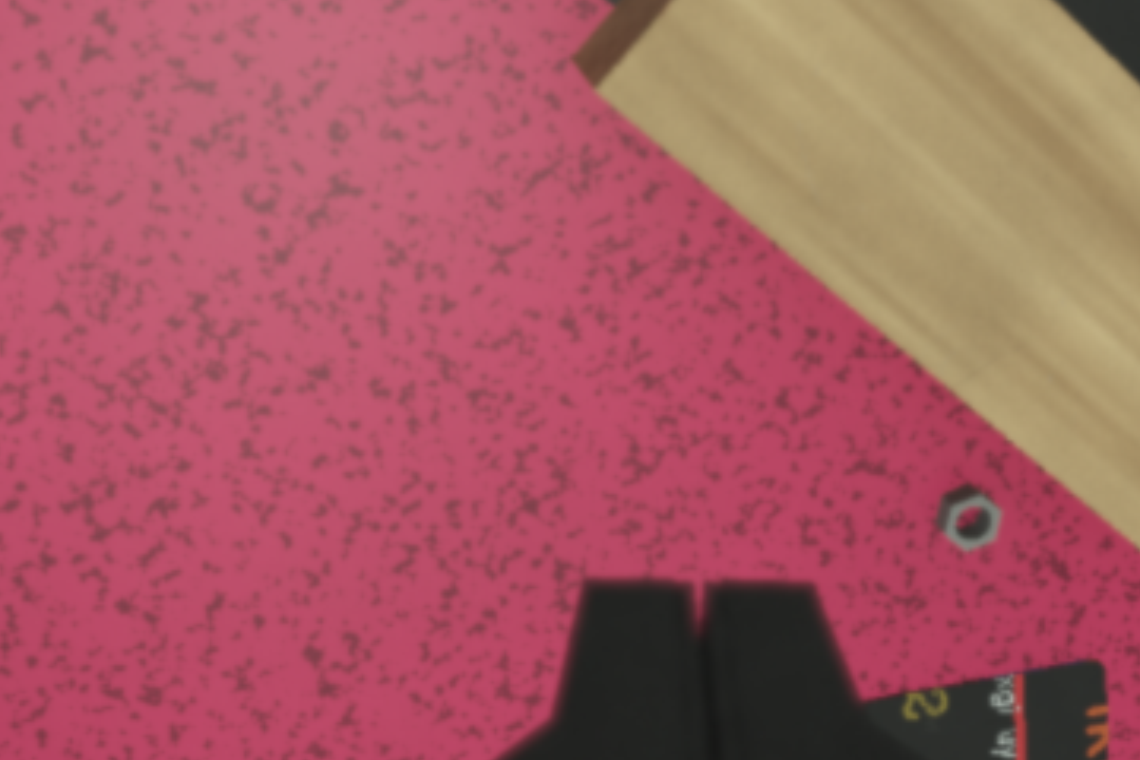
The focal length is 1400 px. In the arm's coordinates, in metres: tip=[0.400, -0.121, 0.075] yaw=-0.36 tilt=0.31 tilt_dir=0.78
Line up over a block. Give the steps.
Block: at (1011, 207)
Going straight down, the gripper lands at: (522, 199)
Error right in the image ≈ 0.071 m
Error up in the image ≈ 0.004 m
Image right, in the arm's axes = (cos(yaw), sin(yaw)) = (cos(-0.36), sin(-0.36)) = (0.936, -0.352)
Image up, in the arm's axes = (-sin(yaw), cos(yaw)) = (0.352, 0.936)
Move = error right × image right + error up × image up = 0.071 × (0.936, -0.352) + 0.004 × (0.352, 0.936) = (0.068, -0.021) m
Target = tip + move = (0.400, -0.121) + (0.068, -0.021) = (0.468, -0.142) m
Distance to move = √(0.068² + (-0.021)²) = 0.071 m
Lined up before moving (within 0.02 m)? 0.071 ≥ 0.02, so no
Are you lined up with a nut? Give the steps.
Nut: at (973, 530)
Going straight down, the gripper lands at: (522, 199)
Error right in the image ≈ 0.082 m
Error up in the image ≈ -0.063 m
Image right, in the arm's axes = (cos(yaw), sin(yaw)) = (cos(-0.36), sin(-0.36)) = (0.936, -0.352)
Image up, in the arm's axes = (-sin(yaw), cos(yaw)) = (0.352, 0.936)
Move = error right × image right + error up × image up = 0.082 × (0.936, -0.352) + (-0.063) × (0.352, 0.936) = (0.055, -0.088) m
Target = tip + move = (0.400, -0.121) + (0.055, -0.088) = (0.455, -0.209) m
Distance to move = √(0.055² + (-0.088)²) = 0.104 m
Lined up (within 0.02 m)? 0.104 ≥ 0.02, so no
